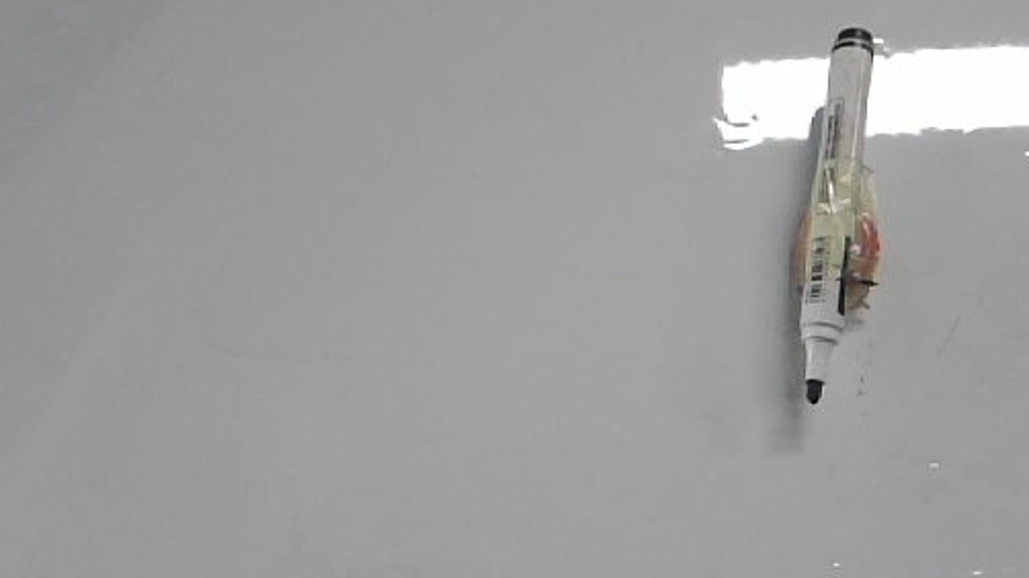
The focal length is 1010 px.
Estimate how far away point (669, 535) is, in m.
0.338
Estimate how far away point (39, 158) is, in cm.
37.8
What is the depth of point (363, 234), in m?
0.370
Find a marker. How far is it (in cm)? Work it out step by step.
Position in the image: (839, 197)
Edges: (808, 213), (871, 219)
Size in the image = √((871 − 808)² + (219 − 213)²) = 63 px
Actual size ≈ 2.2 cm
Distance = focal length × actual size / size in the image = 1010 × 2.2 / 63 = 35.3 cm
